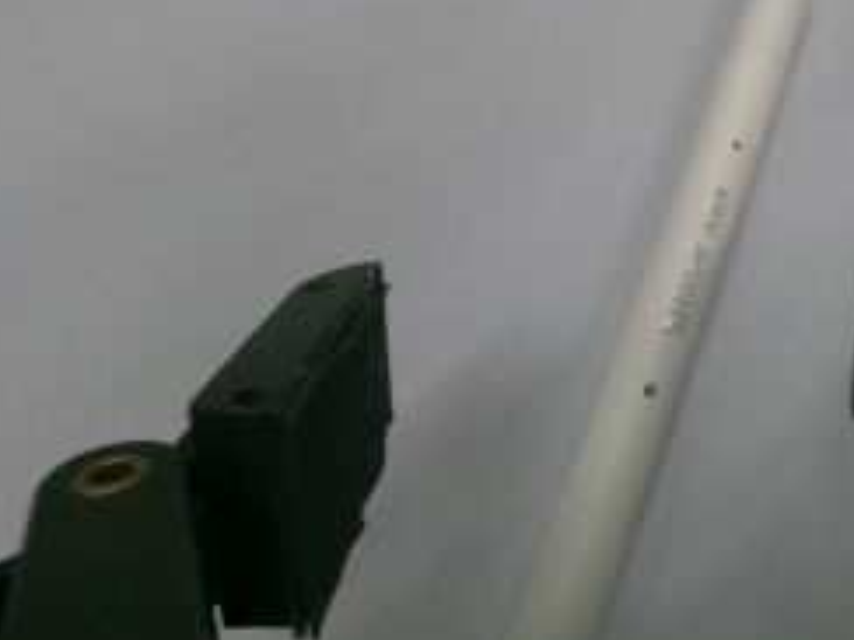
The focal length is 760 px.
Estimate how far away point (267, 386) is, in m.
0.07
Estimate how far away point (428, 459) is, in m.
0.13
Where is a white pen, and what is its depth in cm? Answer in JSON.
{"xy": [565, 603], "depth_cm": 11.7}
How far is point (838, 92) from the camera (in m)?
0.15
